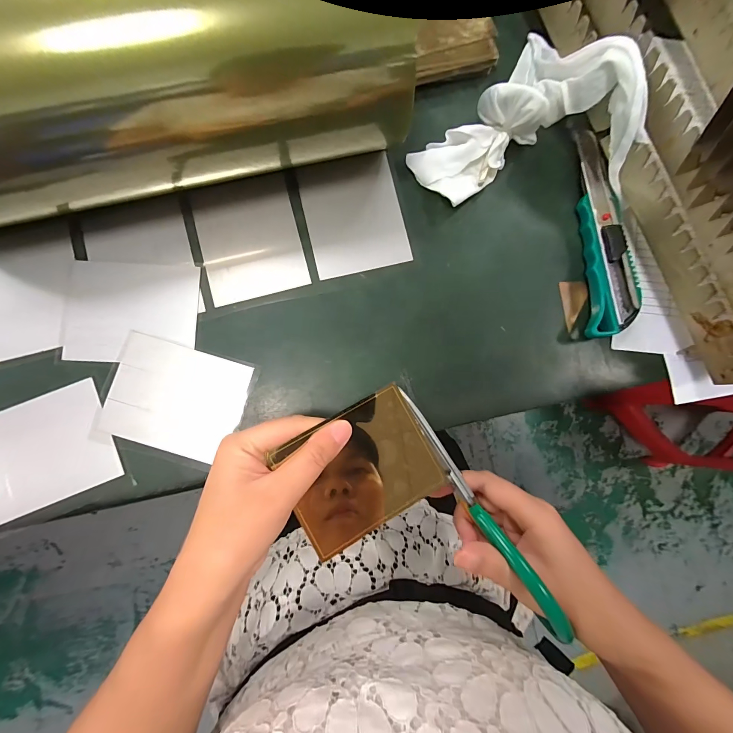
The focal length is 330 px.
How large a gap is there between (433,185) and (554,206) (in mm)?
111

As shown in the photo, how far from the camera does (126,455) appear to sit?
24.8 centimetres

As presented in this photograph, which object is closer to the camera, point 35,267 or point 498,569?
point 498,569

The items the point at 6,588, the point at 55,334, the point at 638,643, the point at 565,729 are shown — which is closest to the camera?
the point at 565,729

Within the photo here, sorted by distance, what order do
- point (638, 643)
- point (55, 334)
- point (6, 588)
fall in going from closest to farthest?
point (638, 643) < point (55, 334) < point (6, 588)

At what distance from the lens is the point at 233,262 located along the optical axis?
270mm

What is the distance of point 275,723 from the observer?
17.2cm

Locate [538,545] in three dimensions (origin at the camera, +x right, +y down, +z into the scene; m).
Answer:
(0.114, 0.119, 0.215)

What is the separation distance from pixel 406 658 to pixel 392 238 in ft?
0.985

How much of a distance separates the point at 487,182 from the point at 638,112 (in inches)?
4.09

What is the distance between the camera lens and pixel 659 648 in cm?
19.9

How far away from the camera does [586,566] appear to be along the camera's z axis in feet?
0.682

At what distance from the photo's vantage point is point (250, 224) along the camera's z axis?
27.3cm

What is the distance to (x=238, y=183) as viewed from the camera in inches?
10.68

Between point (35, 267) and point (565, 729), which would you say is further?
point (35, 267)

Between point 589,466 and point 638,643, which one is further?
point 589,466

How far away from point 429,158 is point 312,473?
26.0 cm

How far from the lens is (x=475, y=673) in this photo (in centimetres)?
18.8

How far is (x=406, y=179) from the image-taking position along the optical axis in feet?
0.914

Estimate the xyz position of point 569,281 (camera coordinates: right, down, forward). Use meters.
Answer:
(0.174, -0.073, 0.278)

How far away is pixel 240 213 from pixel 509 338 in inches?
9.76

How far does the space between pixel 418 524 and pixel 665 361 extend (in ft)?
0.876

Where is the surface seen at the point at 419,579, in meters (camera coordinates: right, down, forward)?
(0.050, 0.200, 0.305)
